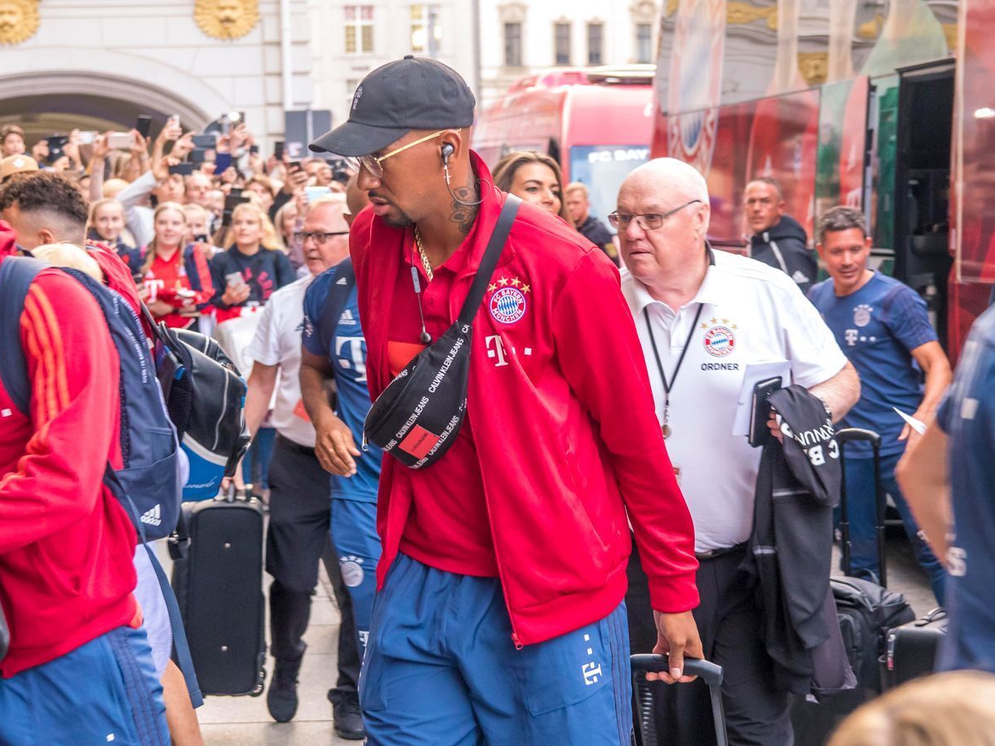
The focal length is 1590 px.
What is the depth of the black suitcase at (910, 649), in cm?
487.5
